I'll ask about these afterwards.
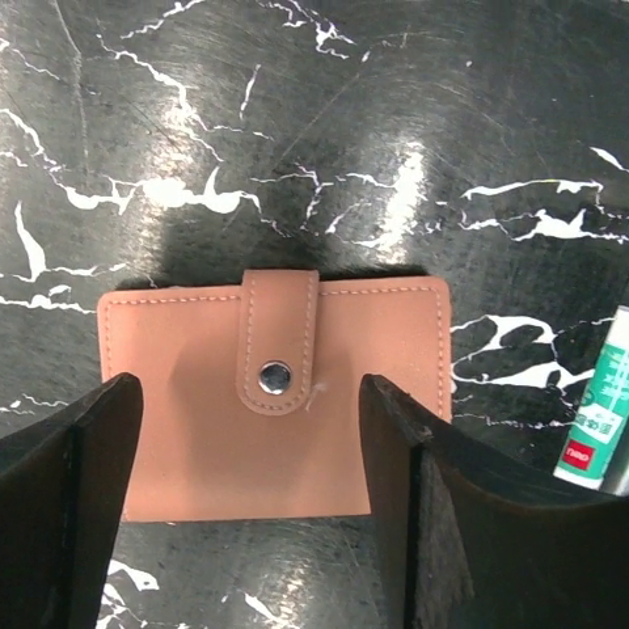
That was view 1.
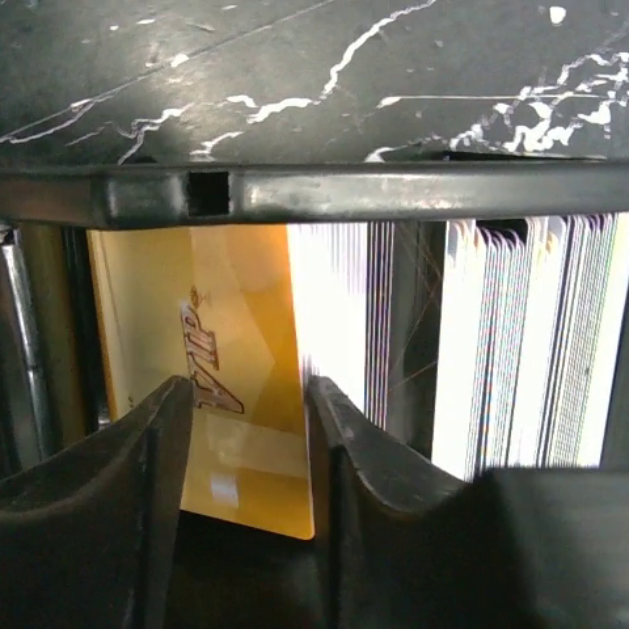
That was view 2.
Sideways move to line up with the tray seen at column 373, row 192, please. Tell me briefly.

That's 2.4cm to the right.

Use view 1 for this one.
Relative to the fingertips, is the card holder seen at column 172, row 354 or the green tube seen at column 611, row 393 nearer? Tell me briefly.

The card holder is the nearer one.

